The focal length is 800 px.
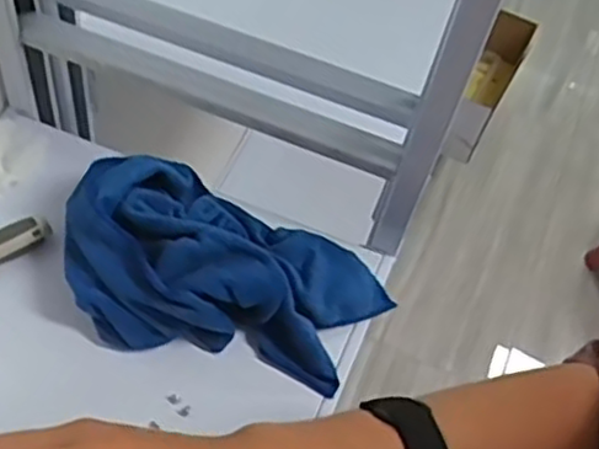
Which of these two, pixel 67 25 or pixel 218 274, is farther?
pixel 67 25

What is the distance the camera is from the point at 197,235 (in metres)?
0.630

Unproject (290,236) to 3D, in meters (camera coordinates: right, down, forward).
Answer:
(-0.009, 0.012, 0.690)

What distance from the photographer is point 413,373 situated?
5.825 feet

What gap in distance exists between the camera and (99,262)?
62.4 cm

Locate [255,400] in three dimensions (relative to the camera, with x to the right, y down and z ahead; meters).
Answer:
(-0.037, 0.143, 0.640)

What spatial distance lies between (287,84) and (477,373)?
126.9 centimetres

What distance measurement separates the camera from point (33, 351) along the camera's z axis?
62.4 centimetres

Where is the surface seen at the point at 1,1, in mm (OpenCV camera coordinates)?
(-260, -193, 688)

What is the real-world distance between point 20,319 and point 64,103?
0.976 ft

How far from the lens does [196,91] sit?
0.695 meters

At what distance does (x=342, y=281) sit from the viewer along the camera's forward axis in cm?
67.3

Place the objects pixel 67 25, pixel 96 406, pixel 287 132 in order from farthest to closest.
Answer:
pixel 67 25, pixel 287 132, pixel 96 406

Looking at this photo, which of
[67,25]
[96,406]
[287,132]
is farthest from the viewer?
[67,25]

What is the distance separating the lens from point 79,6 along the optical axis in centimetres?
74.6

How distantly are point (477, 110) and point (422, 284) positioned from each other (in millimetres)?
409

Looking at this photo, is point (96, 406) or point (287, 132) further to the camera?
point (287, 132)

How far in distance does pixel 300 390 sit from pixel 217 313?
0.323 ft

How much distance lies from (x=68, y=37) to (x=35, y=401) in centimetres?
33.6

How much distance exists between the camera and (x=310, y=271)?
2.172 ft

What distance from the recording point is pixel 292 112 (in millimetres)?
696

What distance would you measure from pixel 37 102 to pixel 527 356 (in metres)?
1.457
